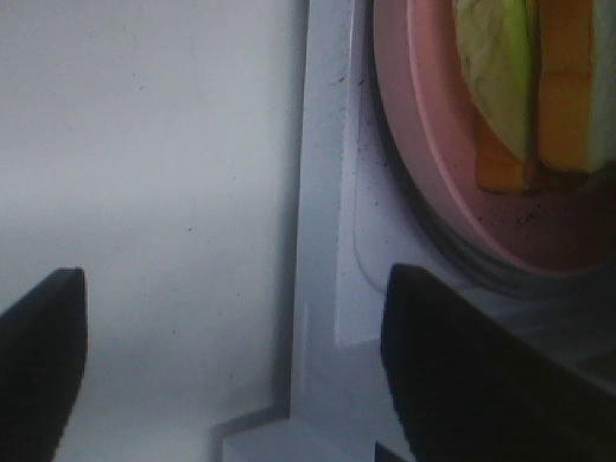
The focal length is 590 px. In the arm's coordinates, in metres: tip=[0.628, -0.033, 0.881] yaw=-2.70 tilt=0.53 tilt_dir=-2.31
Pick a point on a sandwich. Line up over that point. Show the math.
Sandwich: pixel (521, 23)
Where the gripper would land: (67, 183)
Error right in the image: about 0.170 m
Error up in the image: about 0.065 m
Image right, in the arm's axes = (cos(yaw), sin(yaw)) = (cos(-2.70), sin(-2.70)) = (-0.904, -0.427)
Image up, in the arm's axes = (-sin(yaw), cos(yaw)) = (0.427, -0.904)
Move = error right * image right + error up * image up = 0.170 * (-0.904, -0.427) + 0.065 * (0.427, -0.904) = (-0.126, -0.131) m
Goal = tip + move = (0.628, -0.033) + (-0.126, -0.131) = (0.502, -0.164) m
Distance to move = sqrt((-0.126)^2 + (-0.131)^2) = 0.182 m
Lined up to begin with (within 0.02 m)? 0.182 >= 0.02, so no
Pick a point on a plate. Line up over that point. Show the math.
Plate: pixel (414, 130)
Where the gripper would land: (67, 183)
Error right in the image: about 0.106 m
Error up in the image: about 0.025 m
Image right, in the arm's axes = (cos(yaw), sin(yaw)) = (cos(-2.70), sin(-2.70)) = (-0.904, -0.427)
Image up, in the arm's axes = (-sin(yaw), cos(yaw)) = (0.427, -0.904)
Move = error right * image right + error up * image up = 0.106 * (-0.904, -0.427) + 0.025 * (0.427, -0.904) = (-0.085, -0.068) m
Goal = tip + move = (0.628, -0.033) + (-0.085, -0.068) = (0.543, -0.101) m
Distance to move = sqrt((-0.085)^2 + (-0.068)^2) = 0.109 m
Lined up to begin with (within 0.02 m)? 0.109 >= 0.02, so no
